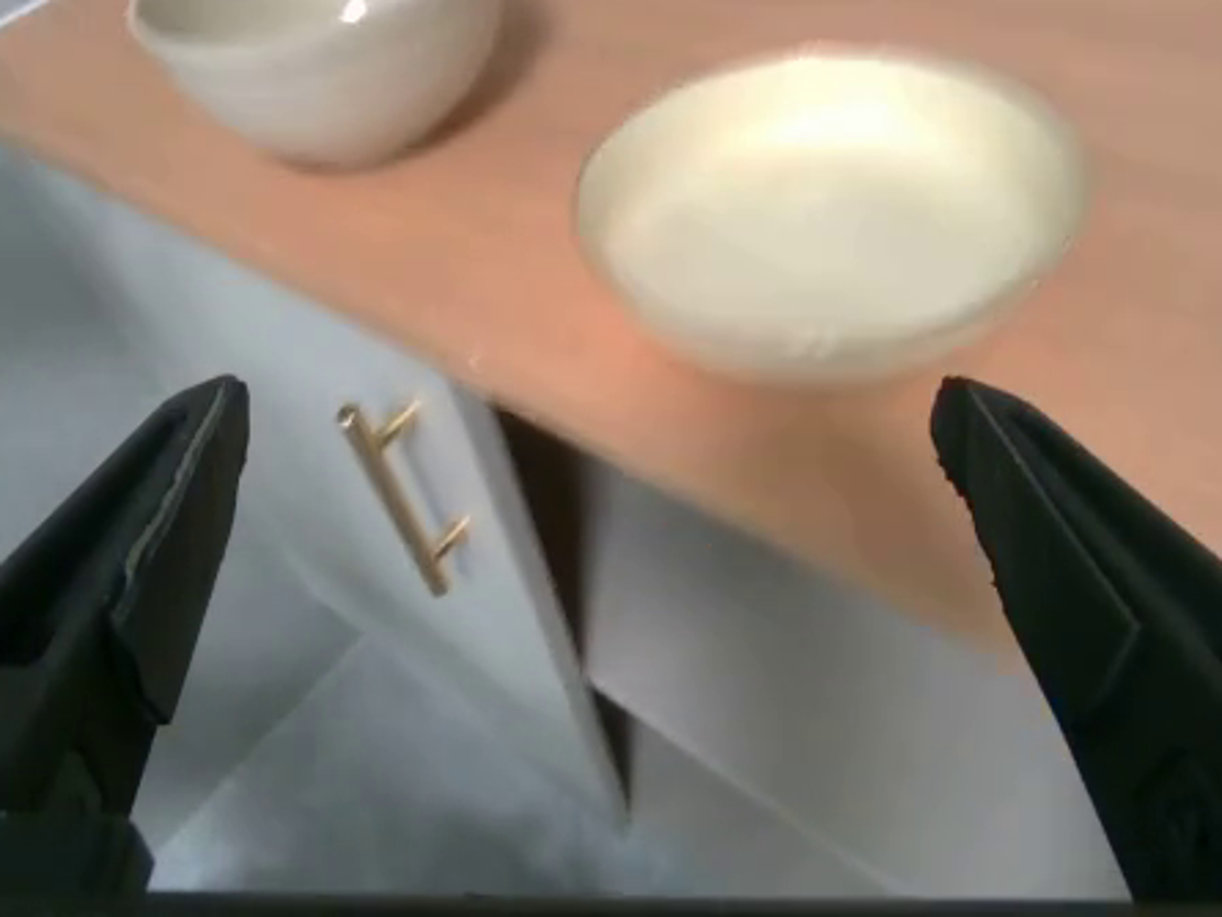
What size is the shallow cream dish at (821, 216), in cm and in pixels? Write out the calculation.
Physical span ≈ 14.3 cm
Opposite edges: (578, 205), (1074, 229)
Apparent span = √((1074 − 578)² + (229 − 205)²) = 497 px
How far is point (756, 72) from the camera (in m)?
0.30
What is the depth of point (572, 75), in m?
0.39
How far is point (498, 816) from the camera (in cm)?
97.2
